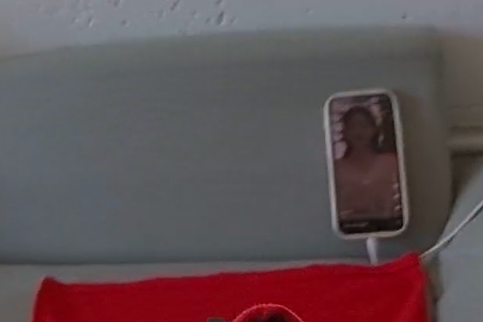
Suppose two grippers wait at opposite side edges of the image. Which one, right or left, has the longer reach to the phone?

left

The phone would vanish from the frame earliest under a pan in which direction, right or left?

left

